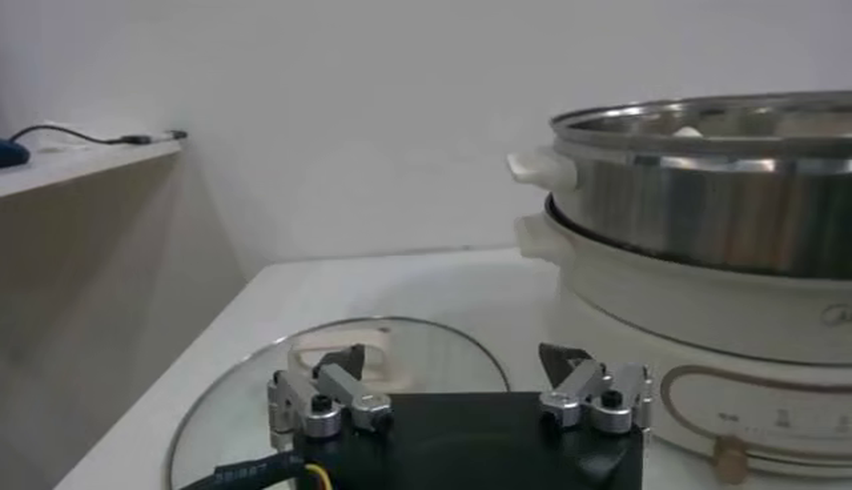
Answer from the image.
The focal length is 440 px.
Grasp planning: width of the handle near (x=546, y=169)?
4.9 centimetres
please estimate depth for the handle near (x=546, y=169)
31.8 centimetres
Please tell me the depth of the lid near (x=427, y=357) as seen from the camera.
43.6 centimetres
